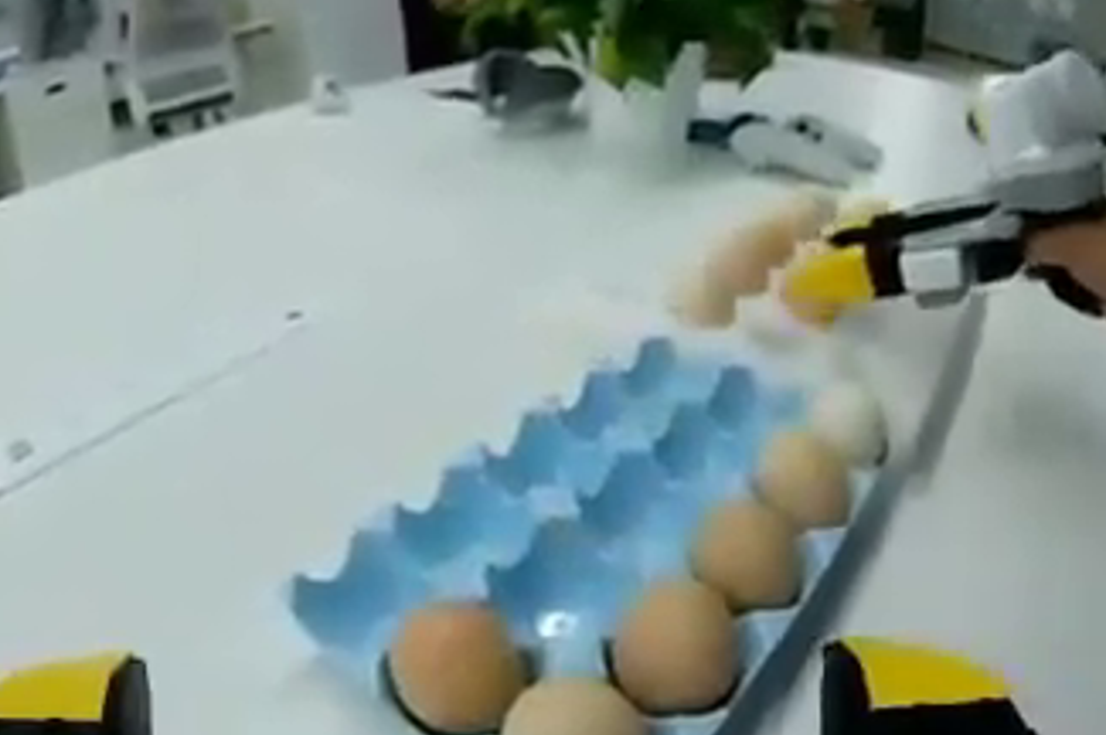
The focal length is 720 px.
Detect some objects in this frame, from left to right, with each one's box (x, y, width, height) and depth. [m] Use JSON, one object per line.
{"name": "white cabinet", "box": [7, 54, 105, 133], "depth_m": 2.035}
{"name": "brown egg", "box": [613, 578, 125, 137], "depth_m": 0.184}
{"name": "brown egg", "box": [670, 272, 65, 58], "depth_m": 0.369}
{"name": "brown egg", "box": [691, 497, 112, 115], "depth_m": 0.210}
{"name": "brown egg", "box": [708, 221, 88, 78], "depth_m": 0.398}
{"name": "brown egg", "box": [755, 429, 96, 102], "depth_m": 0.238}
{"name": "brown egg", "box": [776, 191, 61, 51], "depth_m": 0.461}
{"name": "brown egg", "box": [776, 242, 71, 85], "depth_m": 0.353}

